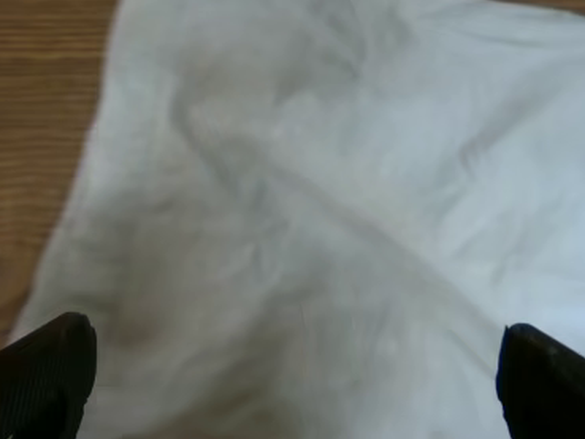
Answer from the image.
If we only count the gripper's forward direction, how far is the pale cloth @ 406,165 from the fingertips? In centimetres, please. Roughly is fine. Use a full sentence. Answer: Along the gripper's pointing direction, the pale cloth @ 406,165 lies ahead of the fingertips by 15 cm.
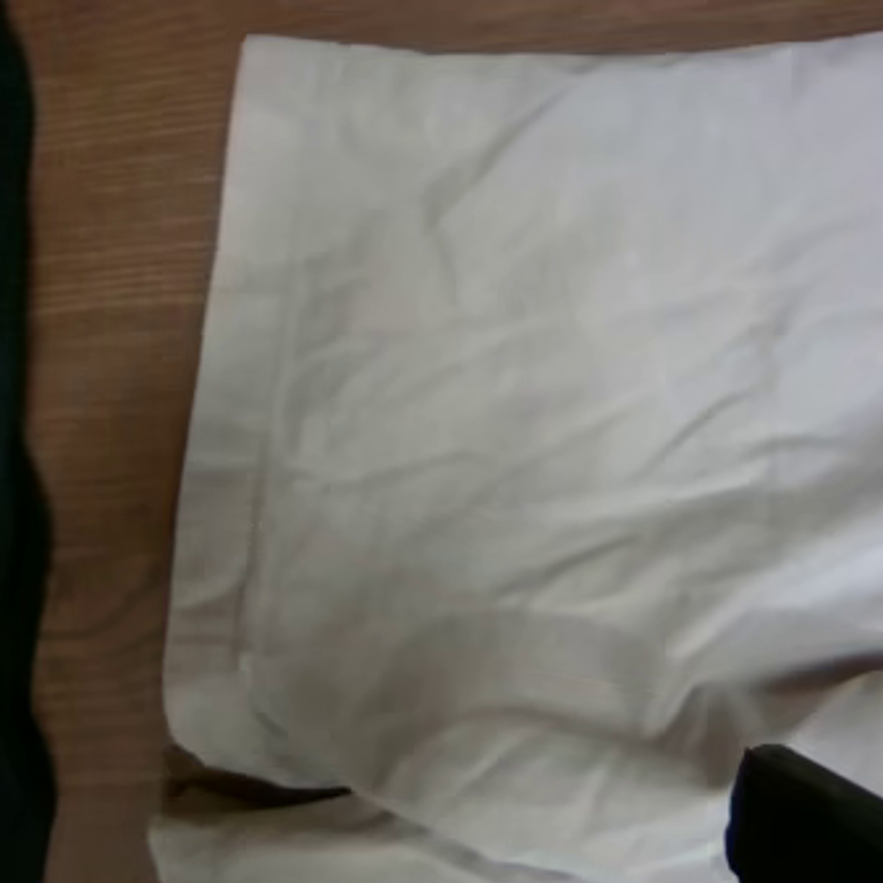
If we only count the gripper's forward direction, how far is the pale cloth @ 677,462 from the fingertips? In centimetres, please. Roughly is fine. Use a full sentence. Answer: Along the gripper's pointing direction, the pale cloth @ 677,462 lies ahead of the fingertips by 19 cm.
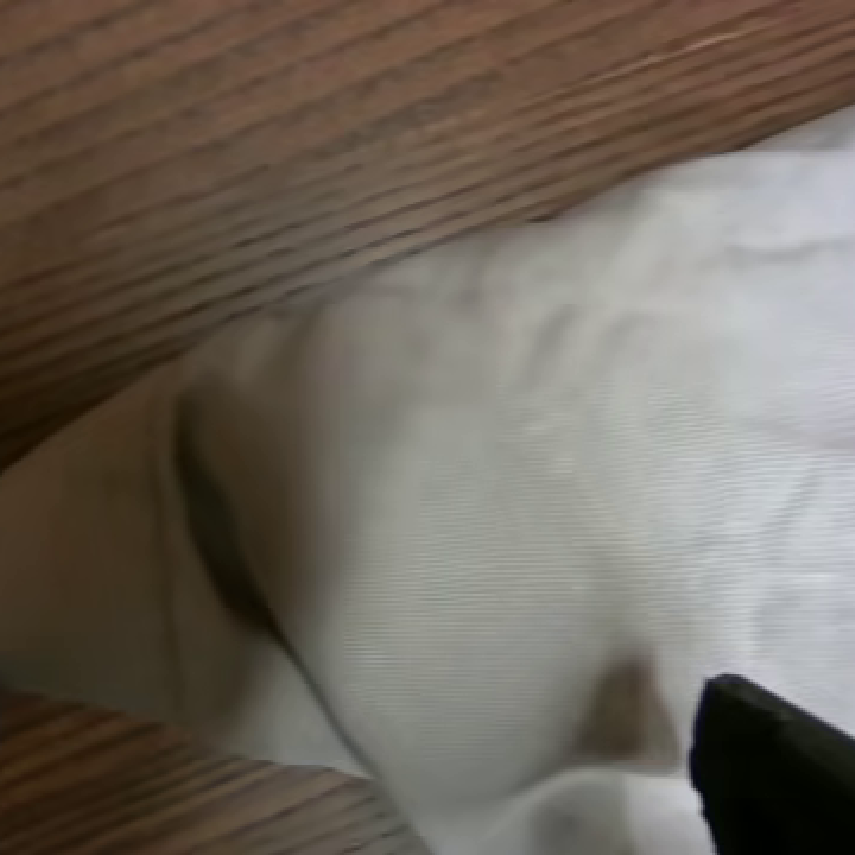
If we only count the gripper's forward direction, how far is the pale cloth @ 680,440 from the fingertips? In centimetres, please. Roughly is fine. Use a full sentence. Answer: Along the gripper's pointing direction, the pale cloth @ 680,440 lies ahead of the fingertips by 4 cm.
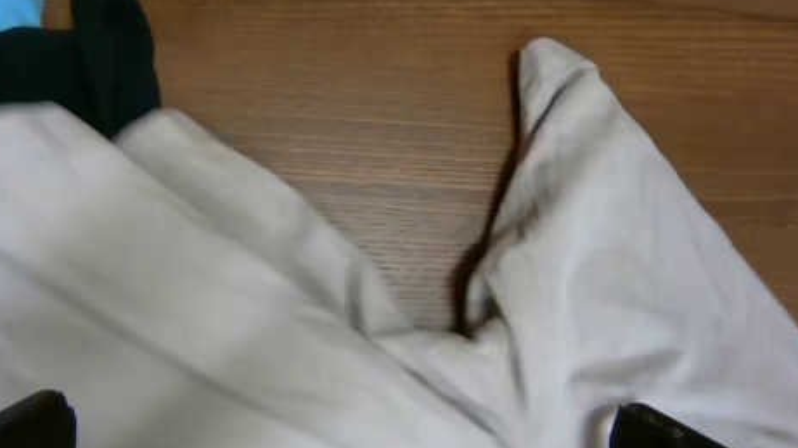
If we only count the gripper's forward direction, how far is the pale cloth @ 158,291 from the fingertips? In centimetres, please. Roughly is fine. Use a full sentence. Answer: Along the gripper's pointing direction, the pale cloth @ 158,291 lies ahead of the fingertips by 19 cm.
